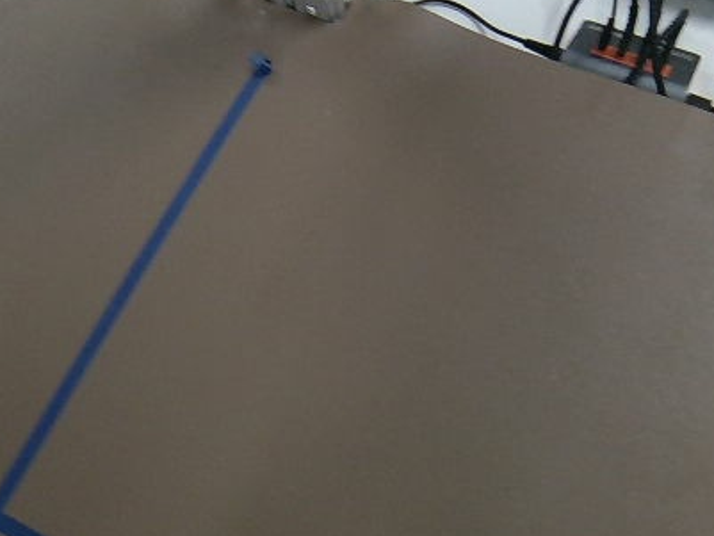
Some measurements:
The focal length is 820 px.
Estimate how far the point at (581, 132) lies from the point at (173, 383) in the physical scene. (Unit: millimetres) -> Somewhere around 289 millimetres.
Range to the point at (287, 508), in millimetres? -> Approximately 440 millimetres.
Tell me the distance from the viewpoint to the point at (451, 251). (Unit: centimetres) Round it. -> The depth is 49 centimetres.
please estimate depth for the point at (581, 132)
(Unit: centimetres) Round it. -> 51 centimetres from the camera.
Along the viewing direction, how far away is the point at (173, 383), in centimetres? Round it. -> That's 47 centimetres.
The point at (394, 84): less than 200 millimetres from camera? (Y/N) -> N
